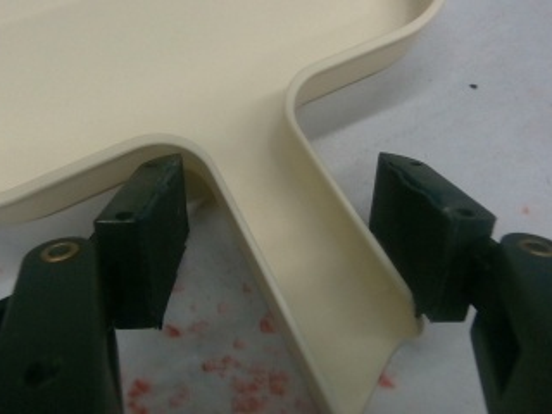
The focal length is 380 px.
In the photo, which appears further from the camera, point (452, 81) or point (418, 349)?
point (452, 81)

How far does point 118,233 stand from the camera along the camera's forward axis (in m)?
0.065

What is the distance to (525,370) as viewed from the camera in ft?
0.181

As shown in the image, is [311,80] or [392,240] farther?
[311,80]

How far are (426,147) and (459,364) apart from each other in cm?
6.3

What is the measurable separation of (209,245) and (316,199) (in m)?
0.034

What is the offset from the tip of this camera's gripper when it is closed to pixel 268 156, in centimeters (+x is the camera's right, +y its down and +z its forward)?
(-0.3, -1.1, 0.7)

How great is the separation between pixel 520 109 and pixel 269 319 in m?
0.107

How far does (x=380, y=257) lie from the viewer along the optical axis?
93 millimetres

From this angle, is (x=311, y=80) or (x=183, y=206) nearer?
(x=183, y=206)

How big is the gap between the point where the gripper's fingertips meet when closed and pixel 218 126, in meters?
0.029

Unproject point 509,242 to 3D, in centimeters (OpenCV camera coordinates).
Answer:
(4.3, 0.7, 7.1)

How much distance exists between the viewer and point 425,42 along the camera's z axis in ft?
0.438

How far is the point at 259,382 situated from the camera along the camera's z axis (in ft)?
0.306

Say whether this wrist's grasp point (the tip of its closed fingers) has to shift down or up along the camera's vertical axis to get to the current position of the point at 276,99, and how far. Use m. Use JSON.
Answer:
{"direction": "up", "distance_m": 0.031}

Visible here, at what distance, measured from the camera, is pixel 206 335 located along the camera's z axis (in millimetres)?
96

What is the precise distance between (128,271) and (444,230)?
0.195 ft

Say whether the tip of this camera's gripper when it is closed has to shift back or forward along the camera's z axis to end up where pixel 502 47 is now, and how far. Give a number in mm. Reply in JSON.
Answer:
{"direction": "forward", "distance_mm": 27}

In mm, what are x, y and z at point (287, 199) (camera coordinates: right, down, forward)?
(3, -2, 110)

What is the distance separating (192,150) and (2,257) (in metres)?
0.062

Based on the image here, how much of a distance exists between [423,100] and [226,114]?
6.5 centimetres

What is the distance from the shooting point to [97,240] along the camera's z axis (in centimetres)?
6.5

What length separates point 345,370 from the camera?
0.314 ft

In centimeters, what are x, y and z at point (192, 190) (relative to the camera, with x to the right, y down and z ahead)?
(-2.4, -0.5, 10.7)

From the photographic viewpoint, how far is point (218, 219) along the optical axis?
0.350 ft
